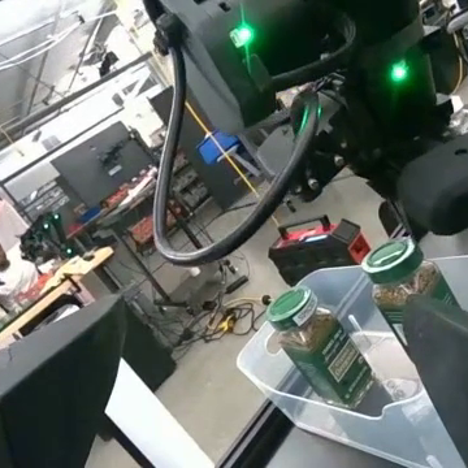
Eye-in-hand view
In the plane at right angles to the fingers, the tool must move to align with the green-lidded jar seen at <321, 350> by six centimetres to the right and fifteen centimetres down.
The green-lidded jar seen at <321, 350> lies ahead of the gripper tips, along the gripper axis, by nineteen centimetres.
